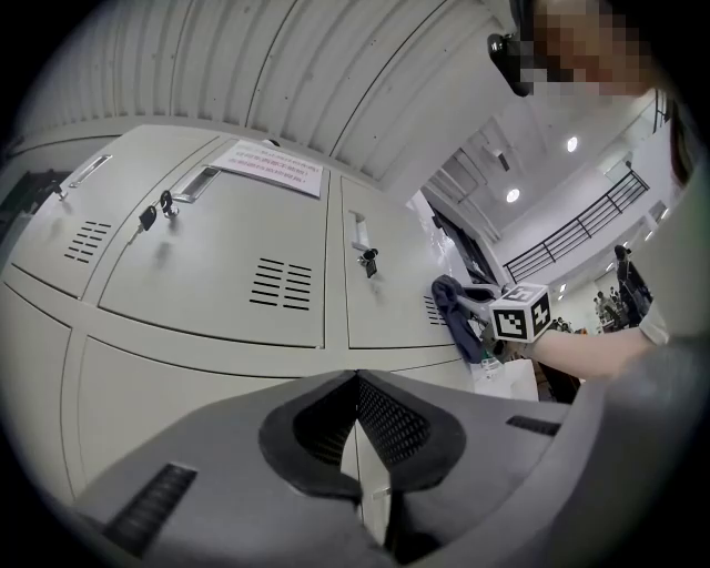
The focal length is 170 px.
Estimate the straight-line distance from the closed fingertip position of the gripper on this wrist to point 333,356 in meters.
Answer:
0.083

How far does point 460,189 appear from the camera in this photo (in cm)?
343.4

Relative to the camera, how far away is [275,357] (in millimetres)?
150

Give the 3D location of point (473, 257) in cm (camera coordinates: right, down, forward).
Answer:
(305.0, -69.2, 380.0)

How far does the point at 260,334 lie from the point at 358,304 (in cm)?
13.2

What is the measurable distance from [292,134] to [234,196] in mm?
1375

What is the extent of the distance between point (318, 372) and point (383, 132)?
1612 mm

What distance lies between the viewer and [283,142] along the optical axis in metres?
1.014

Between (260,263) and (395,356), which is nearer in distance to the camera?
(260,263)

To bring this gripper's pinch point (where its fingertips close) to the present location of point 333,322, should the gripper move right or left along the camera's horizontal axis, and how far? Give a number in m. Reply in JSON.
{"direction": "left", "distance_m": 0.035}

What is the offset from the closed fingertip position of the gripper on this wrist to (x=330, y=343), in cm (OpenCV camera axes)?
(-3.7, 1.5, 7.7)

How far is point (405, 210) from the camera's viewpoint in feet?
1.652

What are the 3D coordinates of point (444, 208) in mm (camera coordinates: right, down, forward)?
(2228, -1922, 3704)

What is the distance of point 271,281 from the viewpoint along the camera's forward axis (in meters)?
0.184

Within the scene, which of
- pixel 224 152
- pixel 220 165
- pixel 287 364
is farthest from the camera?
pixel 224 152

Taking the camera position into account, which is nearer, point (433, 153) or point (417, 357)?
point (417, 357)

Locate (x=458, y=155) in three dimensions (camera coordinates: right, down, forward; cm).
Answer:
(236.0, -294.5, 291.0)

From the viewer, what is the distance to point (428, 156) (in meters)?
1.011

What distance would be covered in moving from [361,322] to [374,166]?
157.4cm

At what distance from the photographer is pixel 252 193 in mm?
227

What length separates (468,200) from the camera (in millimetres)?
3640

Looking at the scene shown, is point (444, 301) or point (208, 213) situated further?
point (444, 301)

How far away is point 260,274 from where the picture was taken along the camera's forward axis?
7.12 inches

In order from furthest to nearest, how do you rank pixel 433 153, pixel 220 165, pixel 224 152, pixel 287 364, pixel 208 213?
1. pixel 433 153
2. pixel 224 152
3. pixel 220 165
4. pixel 208 213
5. pixel 287 364

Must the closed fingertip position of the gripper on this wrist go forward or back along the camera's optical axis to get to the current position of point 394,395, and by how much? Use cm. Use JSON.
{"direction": "back", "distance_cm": 3.6}

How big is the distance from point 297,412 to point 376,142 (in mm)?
1647
